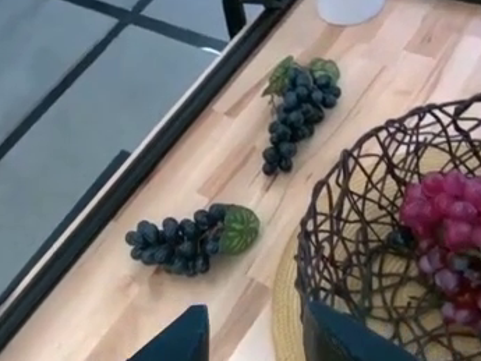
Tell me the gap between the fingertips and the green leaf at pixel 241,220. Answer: 37.1 cm
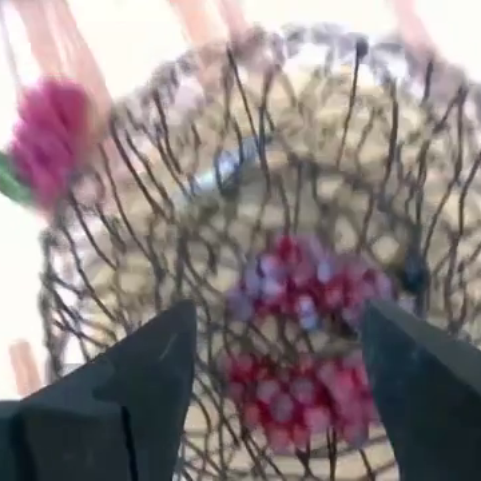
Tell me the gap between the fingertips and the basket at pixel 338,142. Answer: 26.4 cm
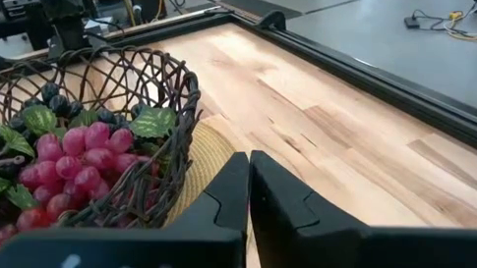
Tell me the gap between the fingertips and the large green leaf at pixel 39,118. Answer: 26.1 cm
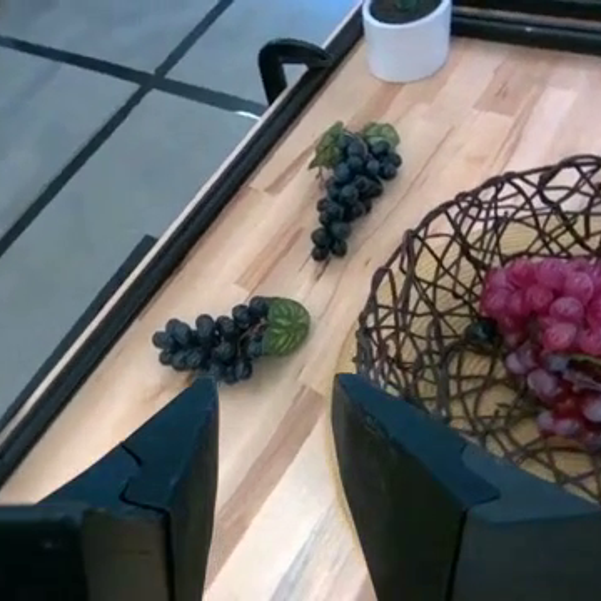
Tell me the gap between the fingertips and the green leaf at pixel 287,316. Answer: 37.4 cm
